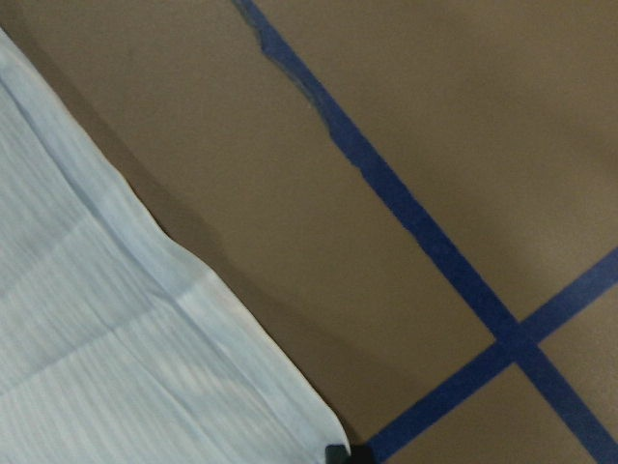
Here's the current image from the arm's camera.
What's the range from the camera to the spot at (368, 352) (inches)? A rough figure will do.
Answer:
7
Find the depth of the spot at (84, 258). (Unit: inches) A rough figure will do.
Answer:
7
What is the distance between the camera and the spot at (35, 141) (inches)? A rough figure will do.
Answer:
7
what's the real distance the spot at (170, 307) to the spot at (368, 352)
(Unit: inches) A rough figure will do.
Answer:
3
